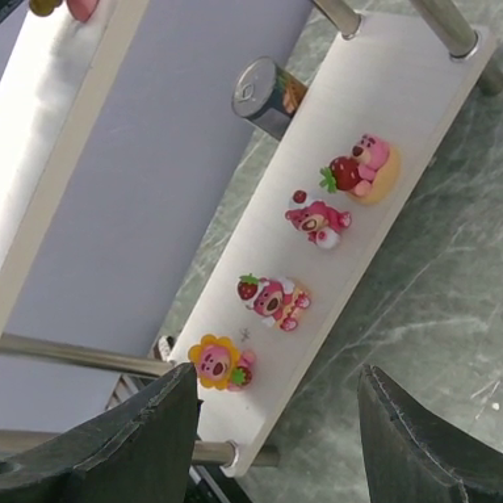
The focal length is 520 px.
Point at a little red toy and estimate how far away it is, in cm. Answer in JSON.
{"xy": [309, 216], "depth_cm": 48.5}
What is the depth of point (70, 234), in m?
0.71
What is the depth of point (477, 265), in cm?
47.9
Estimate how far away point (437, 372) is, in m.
0.48
